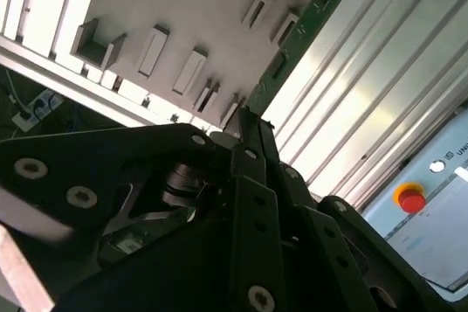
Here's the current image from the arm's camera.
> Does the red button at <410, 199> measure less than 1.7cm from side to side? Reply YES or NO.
NO
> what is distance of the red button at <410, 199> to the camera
41.4cm
